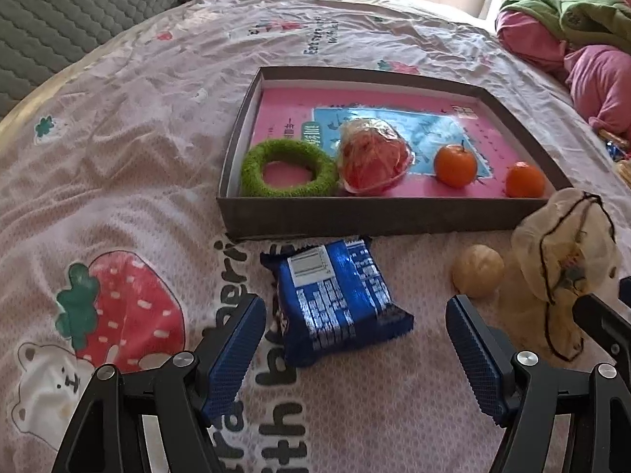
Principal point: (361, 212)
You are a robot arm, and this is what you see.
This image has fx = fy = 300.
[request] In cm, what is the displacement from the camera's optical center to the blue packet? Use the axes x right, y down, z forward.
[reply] [-1.0, 3.8, 14.0]
